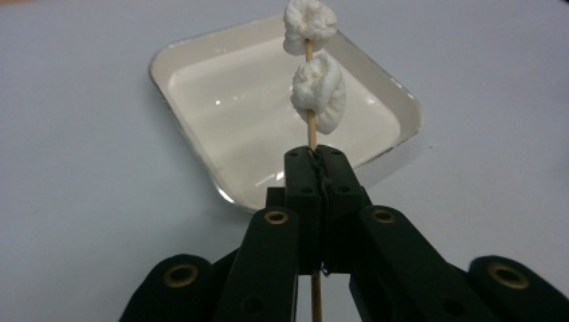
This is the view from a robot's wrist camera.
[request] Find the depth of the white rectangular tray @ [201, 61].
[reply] Roughly 0.225m from the viewpoint.
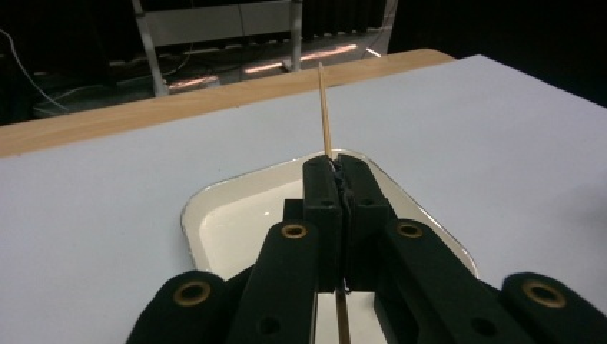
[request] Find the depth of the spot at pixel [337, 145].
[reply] Roughly 0.300m from the viewpoint.
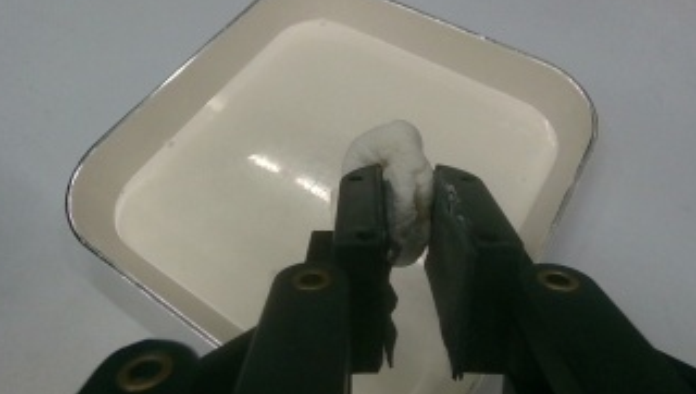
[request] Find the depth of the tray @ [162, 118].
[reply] Roughly 0.186m from the viewpoint.
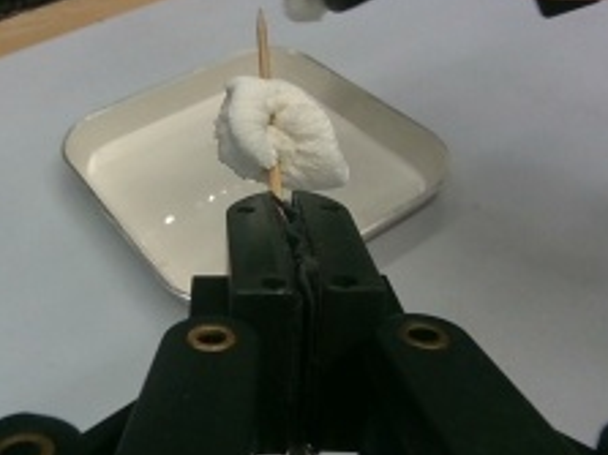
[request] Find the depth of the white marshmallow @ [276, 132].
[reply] Roughly 0.100m from the viewpoint.
